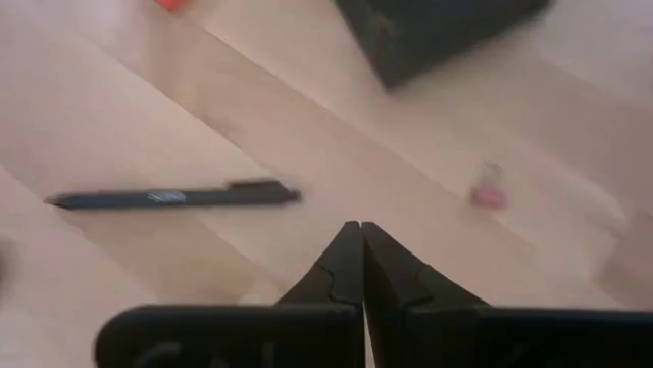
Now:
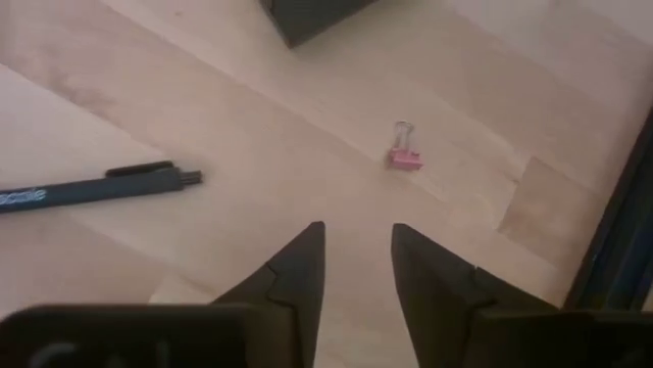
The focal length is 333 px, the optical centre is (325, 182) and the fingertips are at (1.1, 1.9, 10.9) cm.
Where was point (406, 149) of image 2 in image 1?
[491, 189]
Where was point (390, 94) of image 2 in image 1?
[479, 137]
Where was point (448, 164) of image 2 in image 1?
[536, 207]
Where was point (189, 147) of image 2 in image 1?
[292, 170]
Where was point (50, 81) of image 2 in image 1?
[198, 110]
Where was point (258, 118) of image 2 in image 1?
[353, 150]
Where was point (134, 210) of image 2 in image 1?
[243, 217]
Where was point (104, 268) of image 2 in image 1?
[214, 264]
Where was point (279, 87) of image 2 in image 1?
[374, 125]
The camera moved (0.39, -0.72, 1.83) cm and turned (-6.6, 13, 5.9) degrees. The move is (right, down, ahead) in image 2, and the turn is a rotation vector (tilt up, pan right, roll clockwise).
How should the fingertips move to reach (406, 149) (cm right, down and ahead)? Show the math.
Same point in image 1: (491, 189)
Lens distortion: small
Corrected for the turn = (491, 189) rotated by (6.6, -13, -5.9) degrees = (404, 139)
Parallax in y = 139 - 149 = -10 px
Pixels from centre = 139 - 182 = -43 px
Depth = (focal length × move down - pixels from centre × move ahead) / parallax = (333 × (-0.72) - (-43) × 1.83) / (-10) = (-239.76 - (-78.69)) / (-10) = -161.07 / (-10) = 16.1 cm
Right of the camera = (x - centre x) × depth / focal length = (406 - 325) × 16.1 / 333 = 3.9 cm
Down from the camera = (y - centre y) × depth / focal length = (149 - 182) × 16.1 / 333 = -1.6 cm
Offset = (right, down, depth) - fingertips = (3.9, -1.6, 16.1) - (1.1, 1.9, 10.9) = (2.8, -3.5, 5.2) cm
Would the fingertips close on that exact spot? no
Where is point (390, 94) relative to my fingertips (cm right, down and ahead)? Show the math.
Same point in image 1: (479, 137)
Lens distortion: small
Corrected for the turn = (479, 137) rotated by (6.6, -13, -5.9) degrees = (390, 91)
Parallax in y = 91 - 94 = -3 px, too small to triangulate
Depth ≈ 17.2 cm
Right of the camera = (x - centre x) × depth / focal length = (390 - 325) × 17.2 / 333 = 3.4 cm
Down from the camera = (y - centre y) × depth / focal length = (94 - 182) × 17.2 / 333 = -4.5 cm
Offset = (right, down, depth) - fingertips = (3.4, -4.5, 17.2) - (1.1, 1.9, 10.9) = (2.3, -6.4, 6.3) cm
Would the fingertips close on that exact spot? no
